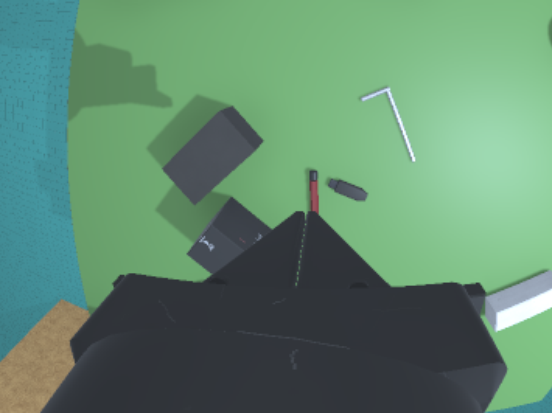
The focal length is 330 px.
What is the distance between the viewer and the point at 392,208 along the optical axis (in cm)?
29.3

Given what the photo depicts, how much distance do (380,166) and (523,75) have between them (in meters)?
0.166

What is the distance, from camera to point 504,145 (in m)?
0.256

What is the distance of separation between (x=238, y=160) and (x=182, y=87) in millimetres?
90

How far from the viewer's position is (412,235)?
0.301 meters

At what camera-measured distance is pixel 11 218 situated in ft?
4.897

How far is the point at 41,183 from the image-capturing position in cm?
136.5

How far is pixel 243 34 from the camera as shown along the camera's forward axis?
25.1cm

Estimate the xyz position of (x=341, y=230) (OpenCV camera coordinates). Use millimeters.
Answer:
(60, 23, 307)

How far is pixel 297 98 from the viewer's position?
0.266 metres

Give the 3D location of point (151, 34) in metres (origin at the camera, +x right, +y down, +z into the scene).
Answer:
(-0.118, -0.149, 0.260)

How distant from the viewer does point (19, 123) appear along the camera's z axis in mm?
1267

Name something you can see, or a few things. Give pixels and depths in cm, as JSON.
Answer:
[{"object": "plug", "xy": [349, 190], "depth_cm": 28.5}, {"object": "hex key", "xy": [397, 115], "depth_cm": 25.7}, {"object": "box", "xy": [227, 236], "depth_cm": 25.3}, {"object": "pencil", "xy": [314, 191], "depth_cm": 28.8}, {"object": "block", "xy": [212, 154], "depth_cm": 25.4}]

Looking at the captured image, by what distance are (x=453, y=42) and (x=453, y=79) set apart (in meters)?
0.033
